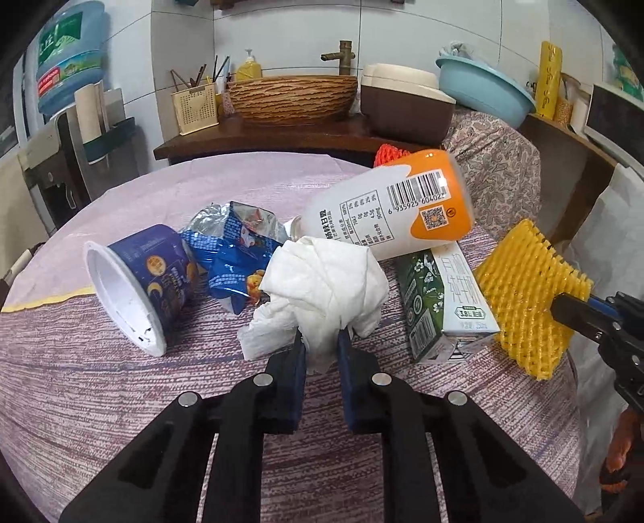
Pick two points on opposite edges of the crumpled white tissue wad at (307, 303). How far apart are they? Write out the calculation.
Actual span ≈ 6.1 cm
Opposite edges: (266, 294), (380, 320)
Apparent span = √((380 − 266)² + (320 − 294)²) = 117 px
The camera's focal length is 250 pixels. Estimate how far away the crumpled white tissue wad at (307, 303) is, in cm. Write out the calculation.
Depth = focal length × actual span / apparent span = 250 × 6.1 / 117 = 13.0 cm
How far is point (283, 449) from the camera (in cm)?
11.1
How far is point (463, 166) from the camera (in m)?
0.51
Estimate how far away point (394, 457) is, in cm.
4.6
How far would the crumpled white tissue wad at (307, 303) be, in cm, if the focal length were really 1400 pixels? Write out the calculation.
Depth = focal length × actual span / apparent span = 1400 × 6.1 / 117 = 73.0 cm
